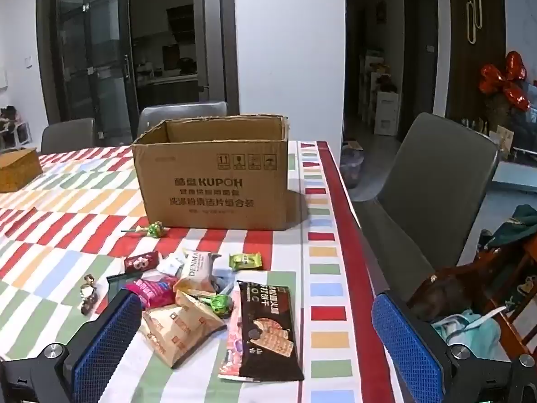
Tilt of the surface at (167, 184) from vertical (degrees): 3
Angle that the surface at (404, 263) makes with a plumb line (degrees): 89
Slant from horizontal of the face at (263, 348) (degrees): 17
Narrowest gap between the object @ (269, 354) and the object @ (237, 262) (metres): 0.05
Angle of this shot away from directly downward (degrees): 61
